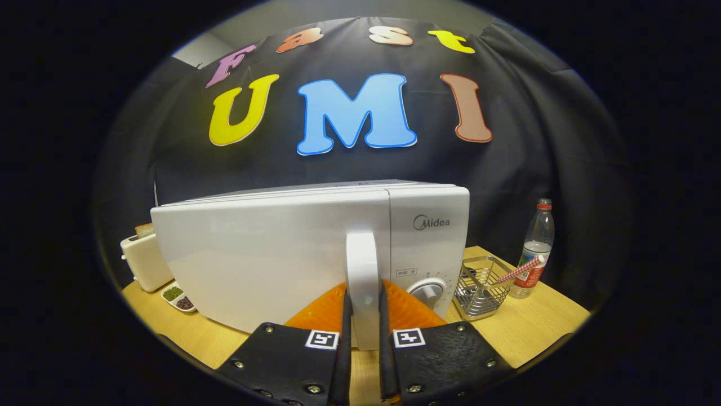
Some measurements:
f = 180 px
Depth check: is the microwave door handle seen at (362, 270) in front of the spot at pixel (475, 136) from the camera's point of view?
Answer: Yes.
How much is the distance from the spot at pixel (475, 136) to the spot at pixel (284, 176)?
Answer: That's roughly 581 millimeters.
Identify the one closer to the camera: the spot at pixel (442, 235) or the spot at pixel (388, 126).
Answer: That would be the spot at pixel (442, 235).
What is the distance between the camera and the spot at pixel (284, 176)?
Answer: That's 481 millimeters.
